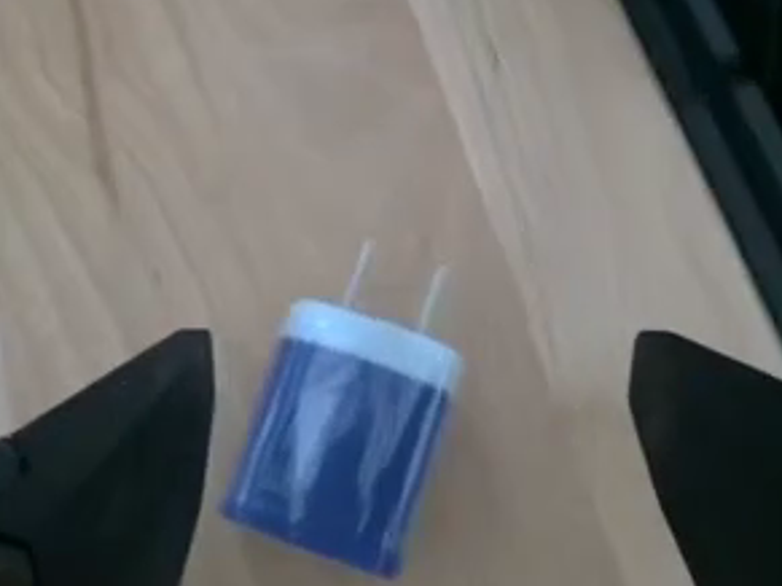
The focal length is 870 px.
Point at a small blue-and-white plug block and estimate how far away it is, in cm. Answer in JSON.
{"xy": [348, 428], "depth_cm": 12.3}
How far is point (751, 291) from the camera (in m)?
0.163
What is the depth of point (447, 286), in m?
0.162
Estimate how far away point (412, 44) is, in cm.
18.1
